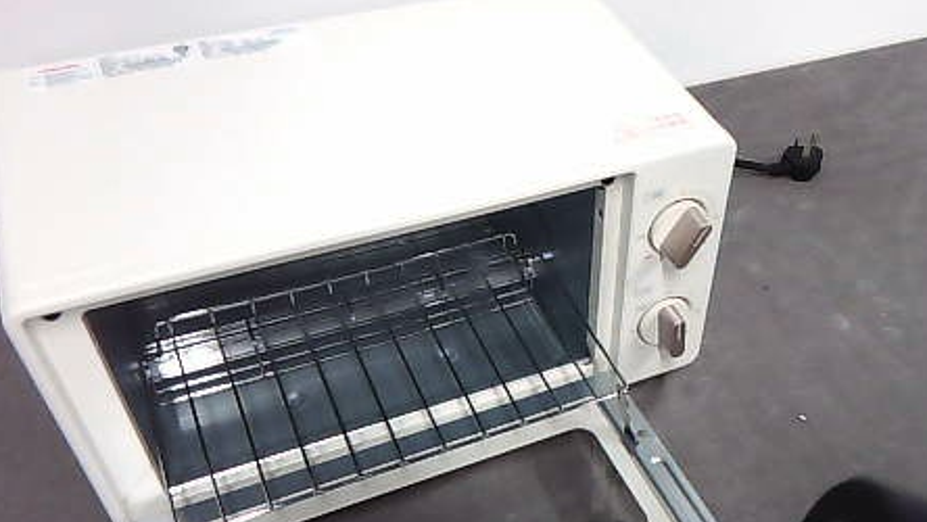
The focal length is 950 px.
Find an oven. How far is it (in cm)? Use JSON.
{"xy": [337, 111], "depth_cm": 51.1}
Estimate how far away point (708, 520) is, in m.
0.532
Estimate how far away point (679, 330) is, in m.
0.583
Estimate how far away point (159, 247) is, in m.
0.427
